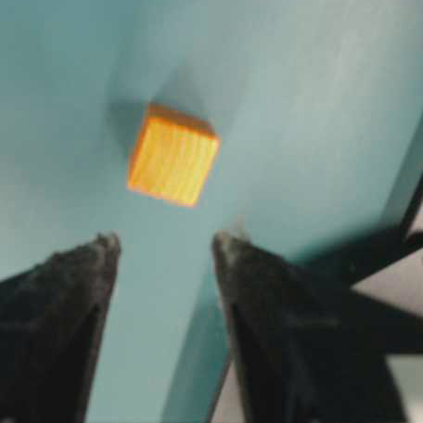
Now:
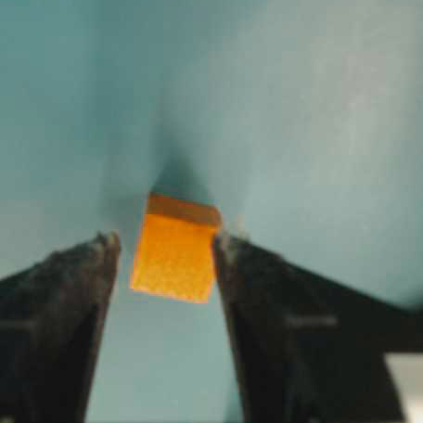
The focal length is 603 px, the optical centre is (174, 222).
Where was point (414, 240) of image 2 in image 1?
[378, 169]
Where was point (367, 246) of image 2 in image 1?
[338, 170]
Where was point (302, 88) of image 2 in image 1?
[300, 19]
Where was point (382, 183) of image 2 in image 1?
[358, 115]
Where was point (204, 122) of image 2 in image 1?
[208, 41]
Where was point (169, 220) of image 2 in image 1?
[171, 126]
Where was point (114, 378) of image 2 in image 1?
hidden
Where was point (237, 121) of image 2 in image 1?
[238, 43]
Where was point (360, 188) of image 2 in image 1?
[338, 118]
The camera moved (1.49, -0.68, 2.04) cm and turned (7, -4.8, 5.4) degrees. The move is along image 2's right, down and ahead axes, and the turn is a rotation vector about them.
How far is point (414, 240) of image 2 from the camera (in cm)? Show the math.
Same point in image 1: (378, 169)
Lens distortion: small
Without the rotation = (378, 169) rotated by (-7, 4.8, -5.4) degrees = (432, 220)
Parallax in y = 220 − 240 = -20 px
Pixels from centre = 220 − 222 = -2 px
Depth = (focal length × move down − pixels from centre × move ahead) / parallax = (603 × (-0.68) − (-2) × 2.04) / (-20) = (-410.04 − (-4.08)) / (-20) = -405.96 / (-20) = 20.3 cm
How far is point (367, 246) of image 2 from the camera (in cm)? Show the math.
Same point in image 1: (338, 170)
Lens distortion: small
Without the rotation = (338, 170) rotated by (-7, 4.8, -5.4) degrees = (390, 225)
Parallax in x = 390 − 367 = 23 px
Pixels from centre = 390 − 174 = 216 px
Depth = (focal length × move right − pixels from centre × move ahead) / parallax = (603 × 1.49 − 216 × 2.04) / 23 = (898.47 − 440.64) / 23 = 457.83 / 23 = 19.9 cm
